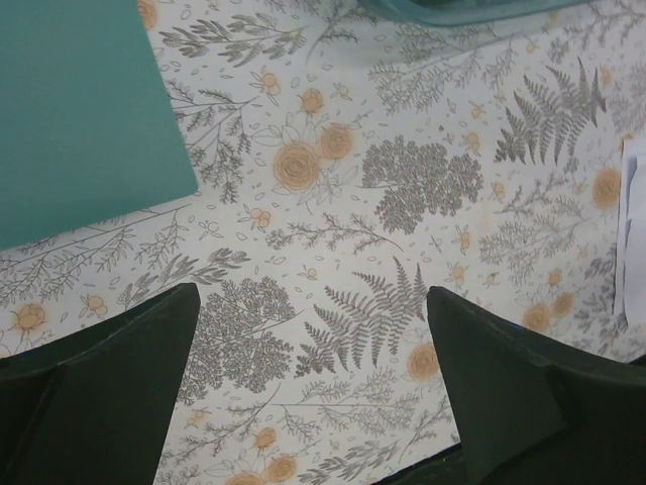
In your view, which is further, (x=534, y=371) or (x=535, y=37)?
(x=535, y=37)

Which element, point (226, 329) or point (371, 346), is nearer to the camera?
point (226, 329)

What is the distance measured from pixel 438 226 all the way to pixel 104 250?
0.295 metres

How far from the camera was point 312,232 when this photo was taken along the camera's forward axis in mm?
347

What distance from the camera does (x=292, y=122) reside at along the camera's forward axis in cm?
32.7

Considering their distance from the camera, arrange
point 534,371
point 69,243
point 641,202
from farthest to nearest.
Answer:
point 641,202
point 69,243
point 534,371

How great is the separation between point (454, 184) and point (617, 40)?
0.247 meters

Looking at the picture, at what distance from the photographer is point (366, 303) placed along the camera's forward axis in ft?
1.232

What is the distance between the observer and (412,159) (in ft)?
1.200

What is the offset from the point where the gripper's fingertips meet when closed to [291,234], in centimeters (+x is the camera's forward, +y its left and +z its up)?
(19.3, 1.9, 2.8)

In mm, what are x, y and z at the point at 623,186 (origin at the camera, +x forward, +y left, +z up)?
(455, -358, 70)

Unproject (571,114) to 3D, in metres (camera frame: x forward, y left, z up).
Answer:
(0.415, -0.272, 0.139)

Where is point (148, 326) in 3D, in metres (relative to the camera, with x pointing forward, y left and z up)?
(0.107, 0.045, -0.022)

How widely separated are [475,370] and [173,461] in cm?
32.9

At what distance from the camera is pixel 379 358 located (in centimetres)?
39.0

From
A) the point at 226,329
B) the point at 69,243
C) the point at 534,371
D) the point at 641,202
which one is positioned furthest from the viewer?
the point at 641,202

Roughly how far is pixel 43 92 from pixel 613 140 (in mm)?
548

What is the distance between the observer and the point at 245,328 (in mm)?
343

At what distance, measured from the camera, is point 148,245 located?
12.13 inches

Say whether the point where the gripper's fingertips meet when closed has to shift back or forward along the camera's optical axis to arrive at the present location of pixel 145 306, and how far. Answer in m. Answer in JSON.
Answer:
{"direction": "back", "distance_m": 0.033}

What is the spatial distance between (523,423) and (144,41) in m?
0.322

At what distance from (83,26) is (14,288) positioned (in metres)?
0.192

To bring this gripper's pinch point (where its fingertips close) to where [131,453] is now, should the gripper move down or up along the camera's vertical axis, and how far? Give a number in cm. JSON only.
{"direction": "down", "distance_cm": 3.3}

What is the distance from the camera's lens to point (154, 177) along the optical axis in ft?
0.989

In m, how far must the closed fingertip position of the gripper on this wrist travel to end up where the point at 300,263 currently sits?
0.200

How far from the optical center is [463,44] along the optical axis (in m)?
0.363

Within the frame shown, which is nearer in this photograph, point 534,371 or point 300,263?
point 534,371
